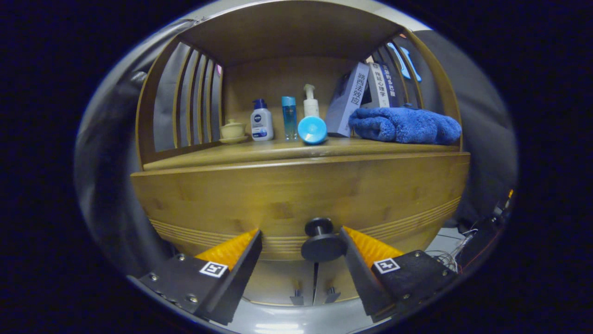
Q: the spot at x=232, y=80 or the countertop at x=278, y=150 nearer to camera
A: the countertop at x=278, y=150
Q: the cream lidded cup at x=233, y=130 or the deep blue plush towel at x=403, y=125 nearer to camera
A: the deep blue plush towel
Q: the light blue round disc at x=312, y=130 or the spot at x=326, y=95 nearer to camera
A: the light blue round disc at x=312, y=130
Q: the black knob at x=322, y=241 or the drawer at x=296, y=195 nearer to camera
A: the black knob
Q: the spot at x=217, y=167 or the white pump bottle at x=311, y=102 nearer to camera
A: the spot at x=217, y=167
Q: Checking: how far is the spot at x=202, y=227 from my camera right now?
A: ~0.148 m
